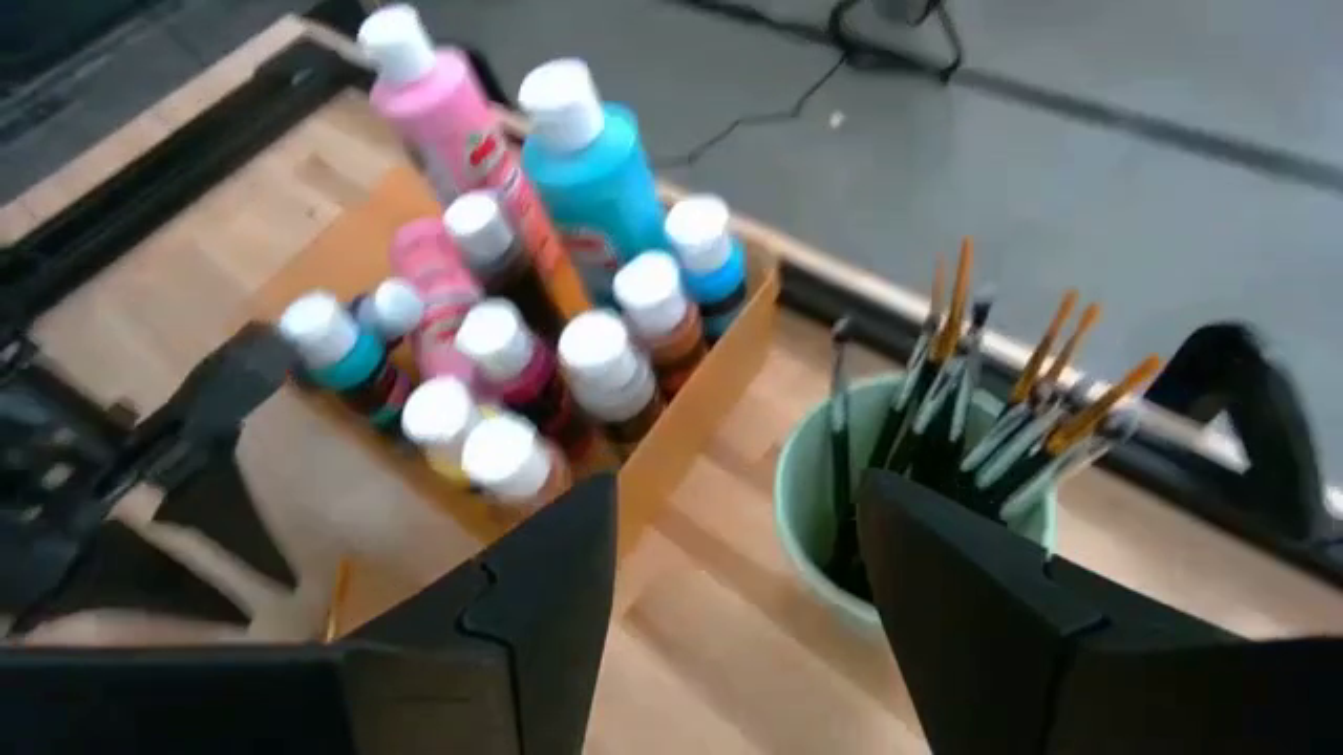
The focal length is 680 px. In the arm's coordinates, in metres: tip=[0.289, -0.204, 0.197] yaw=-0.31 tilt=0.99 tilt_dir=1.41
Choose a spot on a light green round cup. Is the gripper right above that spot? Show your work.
Light green round cup: at (804, 487)
Spot straight below the gripper: (830, 709)
Offset right in the picture ≈ 0.004 m
Offset up in the picture ≈ 0.056 m
Picture right, in the arm's axes = (cos(yaw), sin(yaw)) = (cos(-0.31), sin(-0.31)) = (0.952, -0.305)
Picture up, in the arm's axes = (-sin(yaw), cos(yaw)) = (0.305, 0.952)
Move = offset right × picture right + offset up × picture up = 0.004 × (0.952, -0.305) + 0.056 × (0.305, 0.952) = (0.021, 0.052) m
Target = tip + move = (0.289, -0.204) + (0.021, 0.052) = (0.310, -0.152) m
Length of the move = √(0.021² + 0.052²) = 0.056 m
Lined up (within 0.02 m)? 0.056 ≥ 0.02, so no
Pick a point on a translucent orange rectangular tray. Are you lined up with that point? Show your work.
Translucent orange rectangular tray: at (704, 378)
Spot straight below the gripper: (830, 709)
Offset right in the picture ≈ -0.036 m
Offset up in the picture ≈ 0.127 m
Picture right, in the arm's axes = (cos(yaw), sin(yaw)) = (cos(-0.31), sin(-0.31)) = (0.952, -0.305)
Picture up, in the arm's axes = (-sin(yaw), cos(yaw)) = (0.305, 0.952)
Move = offset right × picture right + offset up × picture up = -0.036 × (0.952, -0.305) + 0.127 × (0.305, 0.952) = (0.004, 0.132) m
Target = tip + move = (0.289, -0.204) + (0.004, 0.132) = (0.293, -0.072) m
Length of the move = √(0.004² + 0.132²) = 0.132 m
Lined up (within 0.02 m)? 0.132 ≥ 0.02, so no
